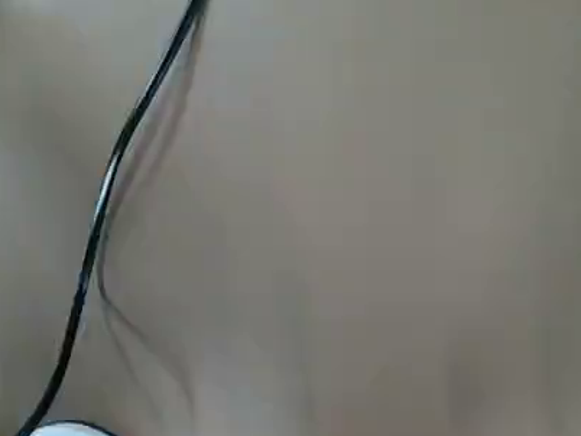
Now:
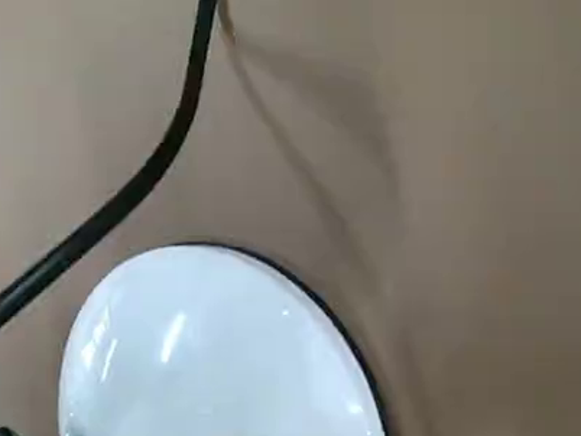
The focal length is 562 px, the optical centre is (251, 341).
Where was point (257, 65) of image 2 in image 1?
[119, 324]
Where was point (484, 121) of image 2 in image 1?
[231, 394]
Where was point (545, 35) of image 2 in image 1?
[256, 360]
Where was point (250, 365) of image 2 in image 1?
out of view
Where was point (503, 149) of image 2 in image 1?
[239, 410]
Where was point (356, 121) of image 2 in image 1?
[170, 373]
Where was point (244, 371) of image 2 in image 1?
out of view
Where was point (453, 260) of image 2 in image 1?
out of view
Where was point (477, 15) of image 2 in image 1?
[227, 339]
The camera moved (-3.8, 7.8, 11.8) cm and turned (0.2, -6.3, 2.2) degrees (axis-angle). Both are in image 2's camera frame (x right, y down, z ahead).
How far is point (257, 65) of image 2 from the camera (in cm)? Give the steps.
In image 1: (119, 324)
Lens distortion: small
Without the rotation = (119, 324) rotated by (-0.2, 6.3, -2.2) degrees = (182, 330)
Parallax in y = 330 - 65 = 265 px
Pixels from centre = 330 - 341 = -11 px
Depth = (focal length * move down - pixels from centre * move ahead) / parallax = (562 * 7.8 - (-11) * 11.8) / 265 = (4383.6 - (-129.8)) / 265 = 4513.4 / 265 = 17.0 cm
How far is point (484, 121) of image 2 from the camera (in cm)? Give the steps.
In image 1: (231, 394)
Lens distortion: small
Without the rotation = (231, 394) rotated by (-0.2, 6.3, -2.2) degrees = (295, 396)
Parallax in y = 396 - 121 = 275 px
Pixels from centre = 396 - 341 = 55 px
Depth = (focal length * move down - pixels from centre * move ahead) / parallax = (562 * 7.8 - 55 * 11.8) / 275 = (4383.6 - 649) / 275 = 3734.6 / 275 = 13.6 cm
